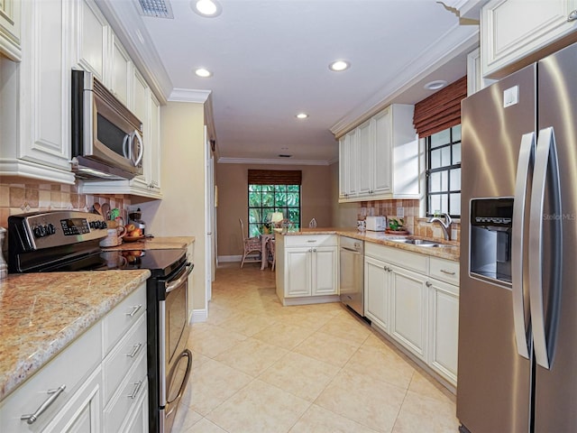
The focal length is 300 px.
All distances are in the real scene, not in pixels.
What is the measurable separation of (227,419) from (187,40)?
97.7 inches

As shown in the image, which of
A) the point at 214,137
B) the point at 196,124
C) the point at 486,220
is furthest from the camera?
the point at 214,137

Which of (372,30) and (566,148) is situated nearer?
(566,148)

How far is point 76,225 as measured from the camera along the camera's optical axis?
1.58m

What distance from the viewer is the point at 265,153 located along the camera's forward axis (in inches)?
253

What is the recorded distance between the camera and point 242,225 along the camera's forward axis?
7035 mm

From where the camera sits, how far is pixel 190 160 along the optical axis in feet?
10.1

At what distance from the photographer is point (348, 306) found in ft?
11.3

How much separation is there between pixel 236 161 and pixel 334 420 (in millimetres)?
6065

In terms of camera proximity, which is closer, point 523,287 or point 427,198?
point 523,287

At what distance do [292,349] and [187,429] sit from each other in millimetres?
1079

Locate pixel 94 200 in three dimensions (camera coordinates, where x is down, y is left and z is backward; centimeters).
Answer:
(-12, 147, -224)

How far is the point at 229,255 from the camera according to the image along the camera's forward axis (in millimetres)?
7023

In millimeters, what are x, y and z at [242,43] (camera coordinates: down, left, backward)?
(-1271, 335, -2182)

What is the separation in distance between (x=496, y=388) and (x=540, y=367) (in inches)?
10.5

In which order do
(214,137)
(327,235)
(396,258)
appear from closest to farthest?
(396,258), (327,235), (214,137)

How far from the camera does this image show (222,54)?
233 centimetres

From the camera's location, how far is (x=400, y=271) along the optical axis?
2371 mm

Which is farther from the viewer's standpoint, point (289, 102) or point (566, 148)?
point (289, 102)

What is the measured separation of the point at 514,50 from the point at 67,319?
2.03 meters

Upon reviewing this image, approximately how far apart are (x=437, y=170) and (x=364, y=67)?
1281 mm

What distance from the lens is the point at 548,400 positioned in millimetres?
1092

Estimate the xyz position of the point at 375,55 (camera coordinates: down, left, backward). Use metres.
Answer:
(-1.28, -0.69, -2.36)
